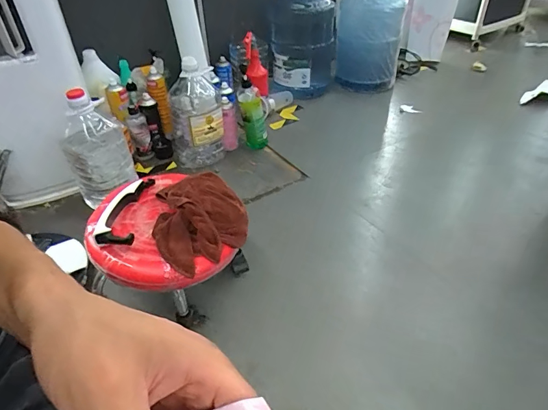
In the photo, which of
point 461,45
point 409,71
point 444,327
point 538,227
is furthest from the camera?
point 461,45

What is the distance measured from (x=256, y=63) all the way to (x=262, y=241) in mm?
828

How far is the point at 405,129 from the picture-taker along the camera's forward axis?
1.495 metres

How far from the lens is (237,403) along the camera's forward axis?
187 millimetres

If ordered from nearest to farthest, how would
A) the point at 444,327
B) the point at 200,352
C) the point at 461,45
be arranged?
the point at 200,352
the point at 444,327
the point at 461,45

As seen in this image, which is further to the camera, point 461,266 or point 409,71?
point 409,71

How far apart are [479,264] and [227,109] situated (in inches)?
34.58

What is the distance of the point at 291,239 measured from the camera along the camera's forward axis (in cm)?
105.9

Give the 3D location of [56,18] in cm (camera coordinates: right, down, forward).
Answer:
(-55.8, -48.0, 100.2)

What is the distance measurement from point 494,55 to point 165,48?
1587mm

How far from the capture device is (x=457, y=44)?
224.0 centimetres

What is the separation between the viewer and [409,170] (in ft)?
4.027

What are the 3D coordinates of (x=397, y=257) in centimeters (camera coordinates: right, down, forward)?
(29.8, 12.7, 93.9)

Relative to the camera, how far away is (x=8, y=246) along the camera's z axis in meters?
0.257

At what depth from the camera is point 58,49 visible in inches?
40.25

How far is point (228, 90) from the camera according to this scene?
139.2cm

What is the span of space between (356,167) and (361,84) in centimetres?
63.7

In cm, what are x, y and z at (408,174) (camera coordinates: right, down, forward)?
(42.2, -9.5, 122.0)

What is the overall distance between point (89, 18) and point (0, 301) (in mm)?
1387

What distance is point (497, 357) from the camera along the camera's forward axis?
72.5cm

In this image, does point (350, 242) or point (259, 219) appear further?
point (259, 219)

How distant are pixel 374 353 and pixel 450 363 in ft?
0.452

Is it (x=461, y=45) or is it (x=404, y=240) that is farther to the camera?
(x=461, y=45)
